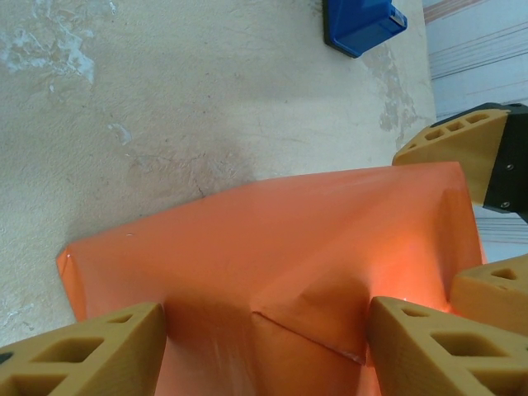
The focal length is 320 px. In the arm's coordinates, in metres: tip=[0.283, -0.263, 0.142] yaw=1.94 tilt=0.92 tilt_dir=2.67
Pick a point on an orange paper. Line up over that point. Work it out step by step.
Orange paper: pixel (265, 271)
Spot straight below the gripper: (263, 313)
Gap right in the picture ≈ -0.011 m
Gap up in the picture ≈ 0.014 m
Picture right, in the arm's axes = (cos(yaw), sin(yaw)) = (cos(1.94), sin(1.94)) = (-0.361, 0.933)
Picture up, in the arm's axes = (-sin(yaw), cos(yaw)) = (-0.933, -0.361)
Move = gap right * picture right + gap up * picture up = -0.011 * (-0.361, 0.933) + 0.014 * (-0.933, -0.361) = (-0.009, -0.015) m
New position = tip + move = (0.283, -0.263) + (-0.009, -0.015) = (0.274, -0.278) m
Distance to move = sqrt((-0.009)^2 + (-0.015)^2) = 0.017 m
Lined up before the move (within 0.02 m)? 0.017 < 0.02, so yes
